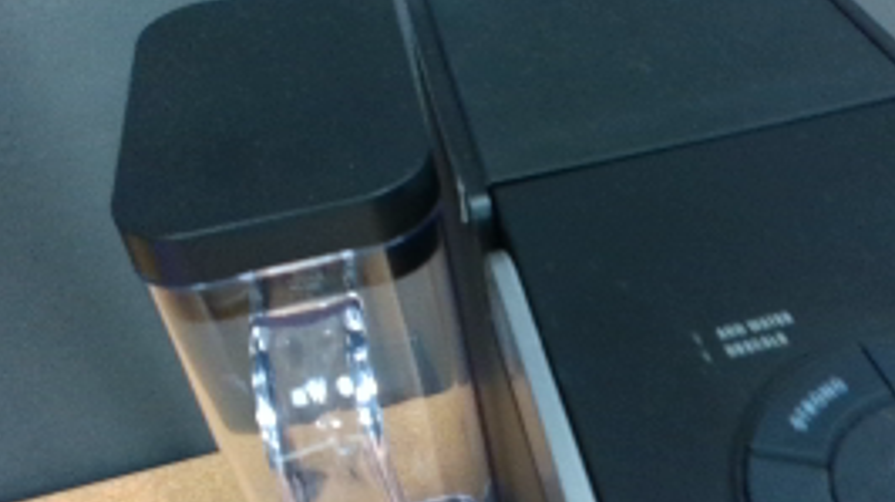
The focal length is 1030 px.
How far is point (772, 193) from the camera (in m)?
0.225
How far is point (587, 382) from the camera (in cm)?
18.8
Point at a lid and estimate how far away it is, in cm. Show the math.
Position in the image: (277, 136)
Opposite edges: (119, 161), (415, 96)
Size in pixels = sqrt((415 - 119)^2 + (161 - 96)^2) = 303 px
True size ≈ 7.5 cm
Depth = focal length * true size / size in pixels = 1030 * 7.5 / 303 = 25.5 cm
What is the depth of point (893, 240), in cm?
21.0
